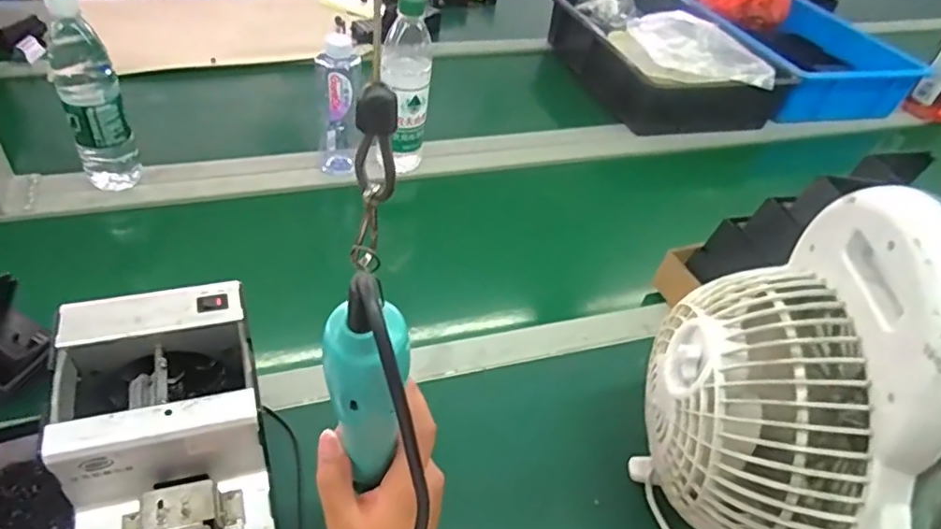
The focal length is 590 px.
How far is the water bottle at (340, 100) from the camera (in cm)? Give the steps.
Edge pixels: (339, 26), (339, 175)
Real span: about 19.4 cm
Span in pixels = 175 - 26 = 149 px
Distance = focal length * real span / span in pixels = 590 * 19.4 / 149 = 76.8 cm
